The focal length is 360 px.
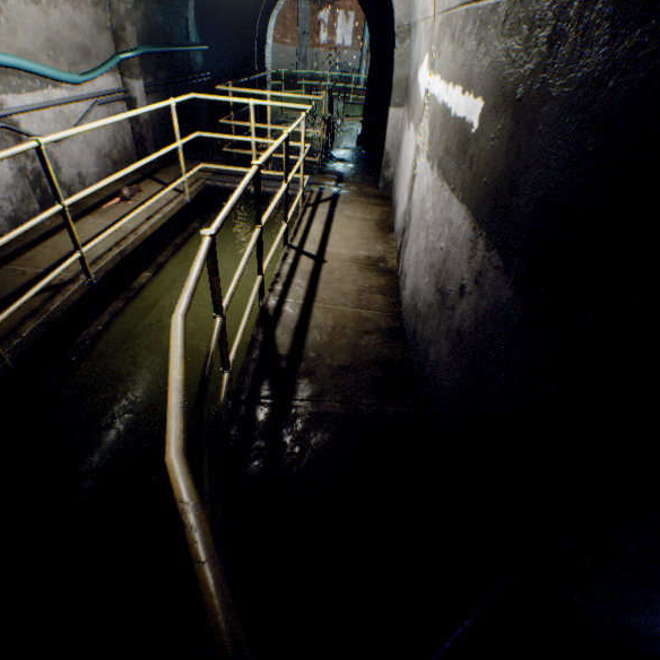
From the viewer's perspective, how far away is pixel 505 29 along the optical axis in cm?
163

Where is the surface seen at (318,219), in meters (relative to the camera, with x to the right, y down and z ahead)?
(-0.18, -1.59, 5.29)

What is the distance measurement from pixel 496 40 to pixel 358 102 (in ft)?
75.9

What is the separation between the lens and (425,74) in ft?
12.2

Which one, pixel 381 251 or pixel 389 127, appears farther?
pixel 389 127

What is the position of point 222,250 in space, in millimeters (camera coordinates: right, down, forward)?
(-1915, -1405, 6414)

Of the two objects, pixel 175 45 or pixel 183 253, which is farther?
pixel 175 45

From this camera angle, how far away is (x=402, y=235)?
4238 millimetres

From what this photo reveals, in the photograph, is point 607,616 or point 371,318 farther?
point 371,318

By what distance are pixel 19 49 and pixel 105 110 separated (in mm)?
1534

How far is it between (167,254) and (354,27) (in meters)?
24.3

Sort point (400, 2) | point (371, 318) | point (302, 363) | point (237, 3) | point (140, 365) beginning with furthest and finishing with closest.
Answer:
point (237, 3) > point (400, 2) > point (140, 365) > point (371, 318) > point (302, 363)

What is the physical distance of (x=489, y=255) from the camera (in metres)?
1.77

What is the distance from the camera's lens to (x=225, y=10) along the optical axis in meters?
10.2

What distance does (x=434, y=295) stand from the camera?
2.60 m

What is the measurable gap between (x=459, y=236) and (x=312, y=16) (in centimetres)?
2680

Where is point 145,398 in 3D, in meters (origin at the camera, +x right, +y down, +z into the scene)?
(-1.94, 0.72, 3.74)

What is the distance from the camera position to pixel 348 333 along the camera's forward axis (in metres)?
3.28

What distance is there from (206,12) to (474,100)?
35.1 feet

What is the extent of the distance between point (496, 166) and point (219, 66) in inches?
466

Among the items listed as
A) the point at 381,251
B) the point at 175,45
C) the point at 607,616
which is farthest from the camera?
the point at 175,45

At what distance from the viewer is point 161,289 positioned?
5.08 m

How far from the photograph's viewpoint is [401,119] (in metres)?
5.83
